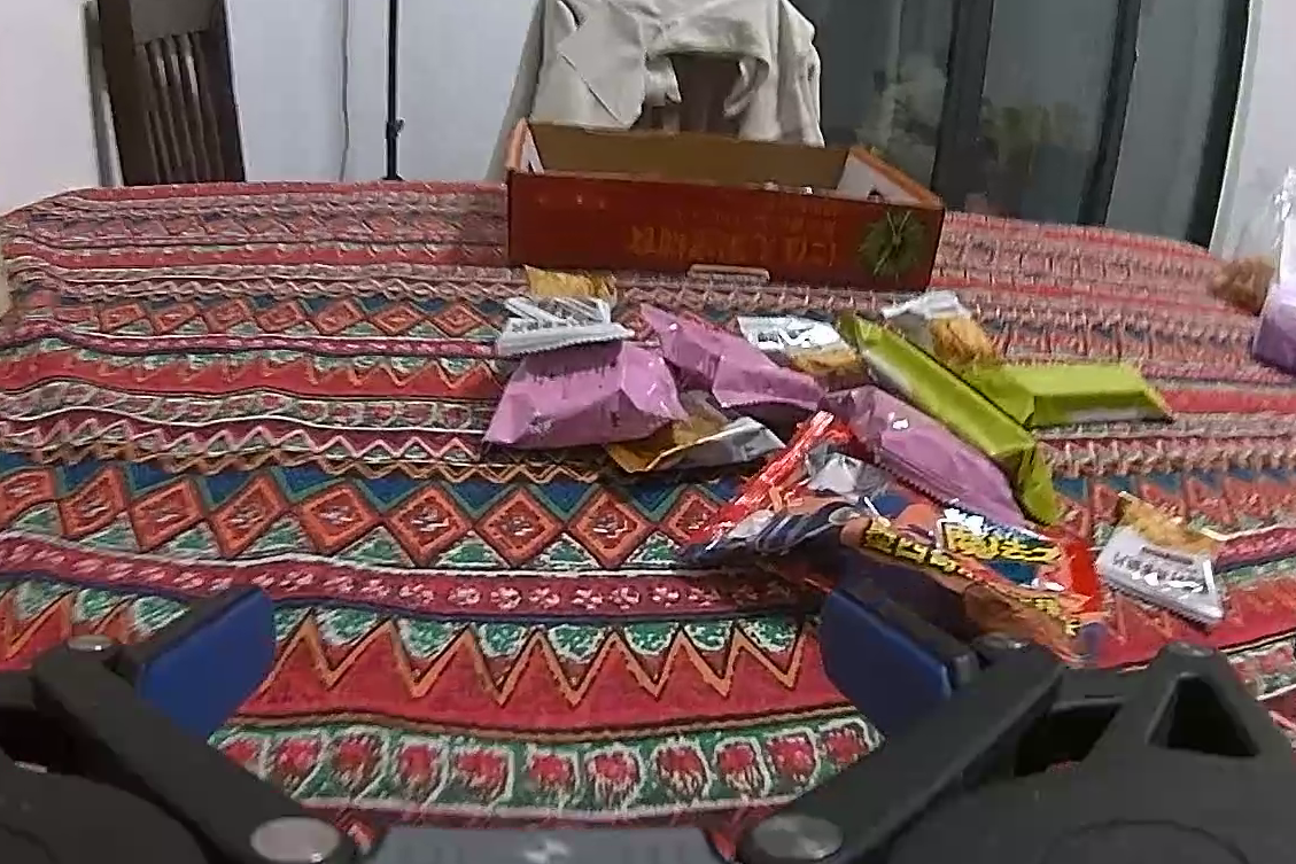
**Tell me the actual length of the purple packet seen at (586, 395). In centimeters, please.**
roughly 8.0 cm

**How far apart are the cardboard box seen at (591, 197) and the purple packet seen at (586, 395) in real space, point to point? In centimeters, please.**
roughly 25.2 cm

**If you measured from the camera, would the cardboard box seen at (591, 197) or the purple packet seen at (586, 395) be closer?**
the purple packet

